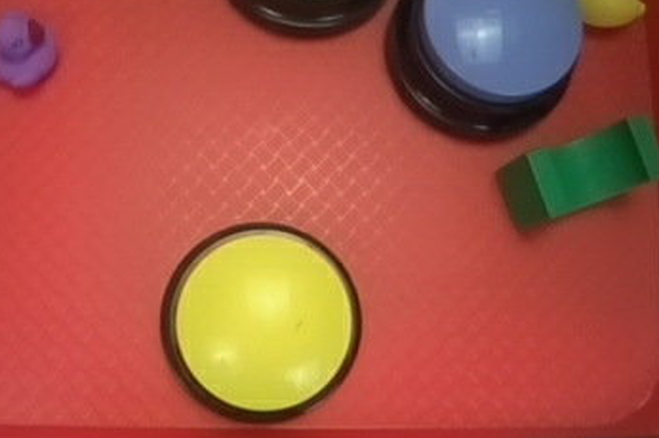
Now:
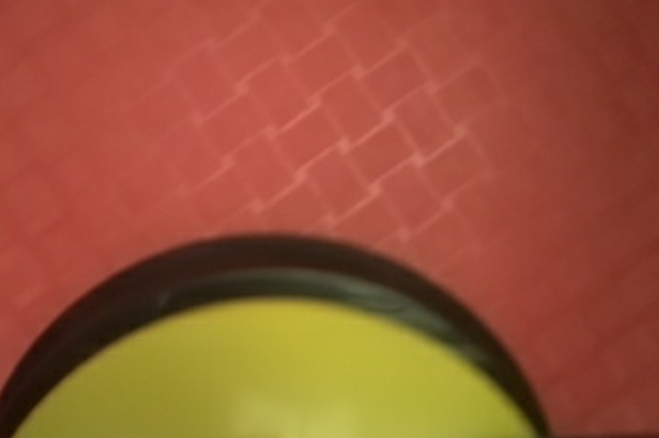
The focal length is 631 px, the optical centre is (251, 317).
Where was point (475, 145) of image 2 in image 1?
[297, 196]
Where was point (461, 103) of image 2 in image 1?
[289, 183]
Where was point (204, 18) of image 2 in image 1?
[196, 170]
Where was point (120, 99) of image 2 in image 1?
[173, 202]
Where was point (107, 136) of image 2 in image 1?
[170, 215]
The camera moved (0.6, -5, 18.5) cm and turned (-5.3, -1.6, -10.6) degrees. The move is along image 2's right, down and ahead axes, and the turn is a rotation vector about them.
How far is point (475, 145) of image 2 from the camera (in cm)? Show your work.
In image 1: (297, 196)
Lens distortion: small
With the camera's turn undone = (297, 196) rotated by (5.3, 1.6, 10.6) degrees = (343, 147)
Parallax in x = 343 − 475 = -132 px
Pixels from centre = 343 − 251 = 92 px
Depth = (focal length × move right − pixels from centre × move ahead) / parallax = (631 × 0.6 − 92 × 18.5) / (-132) = (378.6 − 1702) / (-132) = -1323.4 / (-132) = 10.0 cm
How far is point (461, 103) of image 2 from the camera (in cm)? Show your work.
In image 1: (289, 183)
Lens distortion: small
With the camera's turn undone = (289, 183) rotated by (5.3, 1.6, 10.6) degrees = (338, 132)
Parallax in x = 338 − 461 = -123 px
Pixels from centre = 338 − 251 = 87 px
Depth = (focal length × move right − pixels from centre × move ahead) / parallax = (631 × 0.6 − 87 × 18.5) / (-123) = (378.6 − 1609.5) / (-123) = -1230.9 / (-123) = 10.0 cm
